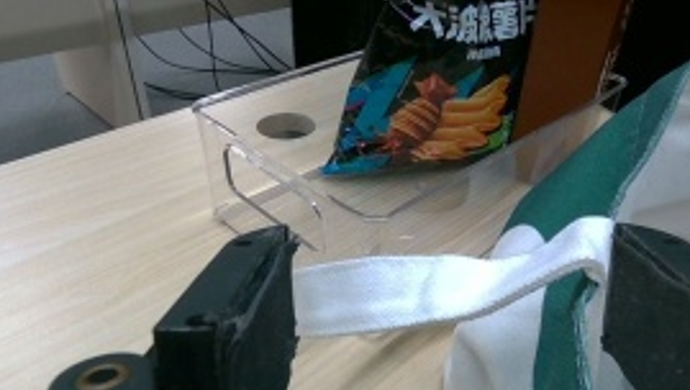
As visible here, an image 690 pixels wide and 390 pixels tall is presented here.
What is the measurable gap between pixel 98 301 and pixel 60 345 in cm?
3.1

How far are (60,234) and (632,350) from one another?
13.72 inches

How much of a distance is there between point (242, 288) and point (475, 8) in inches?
11.64

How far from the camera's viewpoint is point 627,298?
90 mm

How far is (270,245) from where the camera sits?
97 millimetres

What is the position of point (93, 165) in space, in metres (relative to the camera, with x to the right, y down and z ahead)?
(-0.180, -0.021, 0.427)

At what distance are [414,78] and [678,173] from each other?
0.164m

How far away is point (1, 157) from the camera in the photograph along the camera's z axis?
5.638 feet

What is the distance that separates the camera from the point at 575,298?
5.33 inches

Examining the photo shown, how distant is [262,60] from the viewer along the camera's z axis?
2.053m

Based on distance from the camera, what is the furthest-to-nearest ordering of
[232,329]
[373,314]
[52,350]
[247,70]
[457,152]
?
[247,70], [457,152], [52,350], [373,314], [232,329]

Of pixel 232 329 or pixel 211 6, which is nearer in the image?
pixel 232 329

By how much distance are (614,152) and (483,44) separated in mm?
171

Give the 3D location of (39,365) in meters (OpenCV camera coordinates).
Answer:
(-0.142, 0.081, 0.274)

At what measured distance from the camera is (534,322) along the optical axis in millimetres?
177

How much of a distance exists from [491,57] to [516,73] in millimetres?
28

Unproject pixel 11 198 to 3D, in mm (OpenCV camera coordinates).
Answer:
(-216, 3, 389)

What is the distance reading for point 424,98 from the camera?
360 millimetres

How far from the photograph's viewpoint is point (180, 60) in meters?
2.240

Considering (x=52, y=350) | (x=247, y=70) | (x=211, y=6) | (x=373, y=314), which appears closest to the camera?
(x=373, y=314)

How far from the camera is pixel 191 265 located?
334mm

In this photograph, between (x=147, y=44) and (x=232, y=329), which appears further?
(x=147, y=44)
